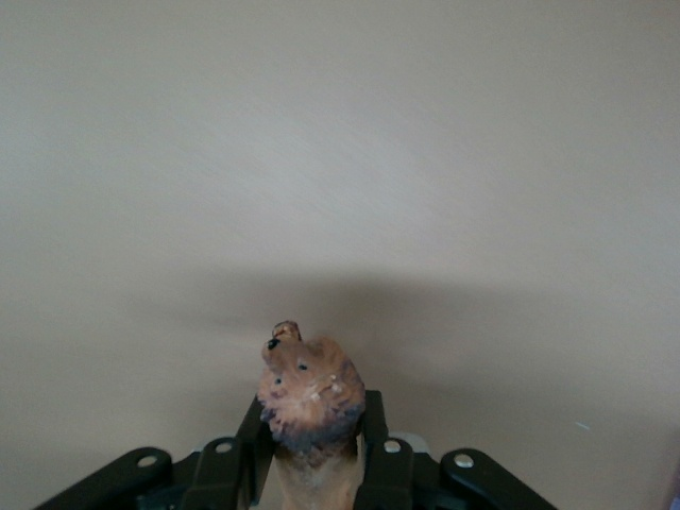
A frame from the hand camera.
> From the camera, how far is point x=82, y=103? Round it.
Approximately 8 in
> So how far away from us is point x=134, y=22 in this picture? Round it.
Approximately 8 in
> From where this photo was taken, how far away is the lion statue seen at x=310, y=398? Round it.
Approximately 5 in
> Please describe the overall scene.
A gripper holds a small painted animal figurine, which resembles a lion, between its two fingers at the bottom of the view. Behind it is a plain, pale surface with a soft shadow across it. The surface is largely bare, apart from a tiny light-coloured mark towards the lower right and a sliver of something dark and bluish at the right-hand edge.
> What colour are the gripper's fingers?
The gripper's fingers are black.
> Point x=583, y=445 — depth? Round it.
Approximately 9 in
